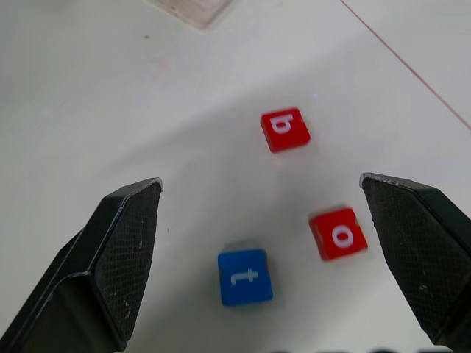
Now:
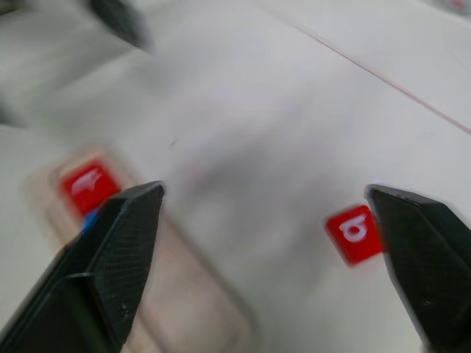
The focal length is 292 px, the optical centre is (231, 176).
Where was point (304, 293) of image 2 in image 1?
[235, 173]
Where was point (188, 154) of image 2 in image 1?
[172, 54]
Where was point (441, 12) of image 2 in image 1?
out of view
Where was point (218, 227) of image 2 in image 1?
[182, 115]
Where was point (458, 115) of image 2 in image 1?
[418, 72]
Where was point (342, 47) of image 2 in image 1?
out of view
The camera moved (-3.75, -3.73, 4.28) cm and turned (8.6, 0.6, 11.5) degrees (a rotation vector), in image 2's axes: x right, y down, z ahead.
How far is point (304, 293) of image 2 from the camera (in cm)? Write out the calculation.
Match in image 1: (235, 173)
Lens distortion: small
Corrected for the turn = (235, 173) rotated by (-8.6, -0.6, -11.5) degrees = (236, 216)
Shift in y = 216 - 293 = -77 px
Pixels from centre = 216 - 176 = 40 px
Depth = (focal length × move down - pixels from centre × move ahead) / shift = (292 × (-3.73) - 40 × 4.28) / (-77) = (-1089.16 - 171.2) / (-77) = -1260.36 / (-77) = 16.4 cm
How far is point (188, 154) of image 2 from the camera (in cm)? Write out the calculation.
Match in image 1: (172, 54)
Lens distortion: small
Corrected for the turn = (172, 54) rotated by (-8.6, -0.6, -11.5) degrees = (154, 116)
Shift in y = 116 - 154 = -38 px
Pixels from centre = 116 - 176 = -60 px
Depth = (focal length × move down - pixels from centre × move ahead) / shift = (292 × (-3.73) - (-60) × 4.28) / (-38) = (-1089.16 - (-256.8)) / (-38) = -832.36 / (-38) = 21.9 cm
